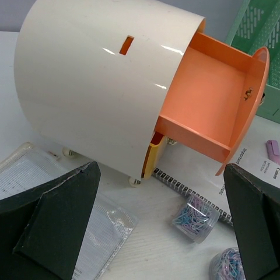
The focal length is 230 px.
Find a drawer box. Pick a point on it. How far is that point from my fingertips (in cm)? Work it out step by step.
Where the fingertips would meet: at (160, 168), depth ≈ 14.9 cm
Drawer box: at (97, 81), depth ≈ 22.7 cm
Ahead = object depth − fingertip depth = 22.7 − 14.9 = 7.8 cm
Right of the fingertips ≈ -6.5 cm
Down from the fingertips ≈ -7.7 cm
Distance = √(ahead² + right² + down²) = √(7.8² + (-6.5)² + (-7.7)²) = 12.7 cm
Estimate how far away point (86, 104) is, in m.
0.24
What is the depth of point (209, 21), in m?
0.69
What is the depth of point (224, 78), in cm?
32.9
